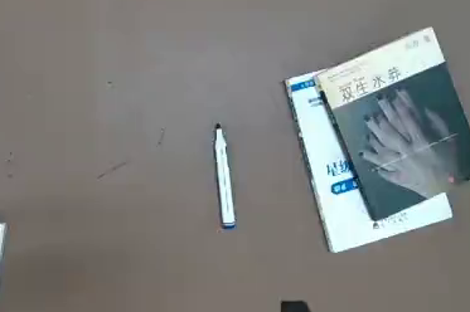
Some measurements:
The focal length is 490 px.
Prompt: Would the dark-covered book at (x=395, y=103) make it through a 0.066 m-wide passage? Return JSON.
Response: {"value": false}

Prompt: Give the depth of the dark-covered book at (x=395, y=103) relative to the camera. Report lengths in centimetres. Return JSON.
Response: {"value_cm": 62.8}

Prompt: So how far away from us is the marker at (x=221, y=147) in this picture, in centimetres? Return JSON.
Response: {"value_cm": 63.6}

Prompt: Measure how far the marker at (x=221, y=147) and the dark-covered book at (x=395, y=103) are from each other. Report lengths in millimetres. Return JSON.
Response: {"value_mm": 232}

